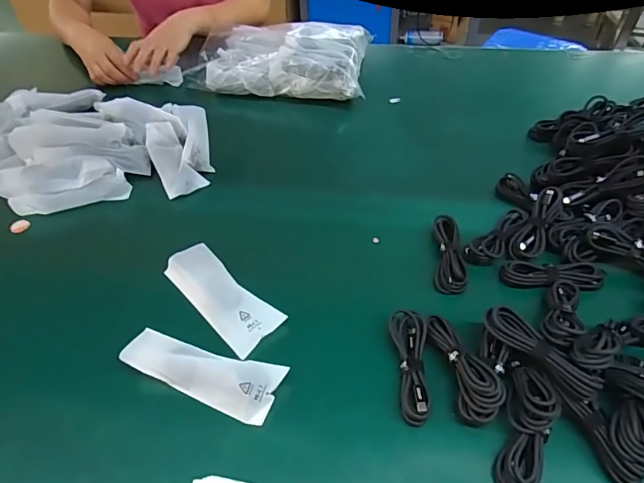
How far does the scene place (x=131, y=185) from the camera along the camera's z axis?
0.647 m

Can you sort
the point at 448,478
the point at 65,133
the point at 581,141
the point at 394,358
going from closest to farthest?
the point at 448,478, the point at 394,358, the point at 581,141, the point at 65,133

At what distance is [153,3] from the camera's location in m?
1.002

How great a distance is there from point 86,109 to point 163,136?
210mm

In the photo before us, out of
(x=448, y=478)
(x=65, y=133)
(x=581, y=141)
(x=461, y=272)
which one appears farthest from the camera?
(x=65, y=133)

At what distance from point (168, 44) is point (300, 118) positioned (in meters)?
0.292

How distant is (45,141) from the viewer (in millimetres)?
659

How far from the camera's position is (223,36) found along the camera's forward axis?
2.915ft

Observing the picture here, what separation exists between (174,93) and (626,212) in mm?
793

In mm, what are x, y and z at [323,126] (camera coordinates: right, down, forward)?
(3, -216, 814)

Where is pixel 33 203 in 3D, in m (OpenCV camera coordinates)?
(-0.400, -0.052, 0.604)

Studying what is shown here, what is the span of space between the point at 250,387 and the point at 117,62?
71.7cm

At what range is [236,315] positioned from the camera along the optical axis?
1.539 ft

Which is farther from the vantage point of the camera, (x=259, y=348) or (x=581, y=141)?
(x=581, y=141)

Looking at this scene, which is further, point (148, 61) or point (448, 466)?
point (148, 61)

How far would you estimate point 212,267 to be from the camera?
51.2 centimetres

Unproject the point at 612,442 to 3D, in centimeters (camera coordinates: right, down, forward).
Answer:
(24.9, 17.2, 37.3)

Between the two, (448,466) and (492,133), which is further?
(492,133)

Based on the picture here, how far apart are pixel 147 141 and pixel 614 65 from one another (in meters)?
2.062

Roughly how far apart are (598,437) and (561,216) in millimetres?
281

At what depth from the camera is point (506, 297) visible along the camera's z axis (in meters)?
0.526

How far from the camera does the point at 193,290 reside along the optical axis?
499mm

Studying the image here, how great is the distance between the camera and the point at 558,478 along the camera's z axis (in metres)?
0.373
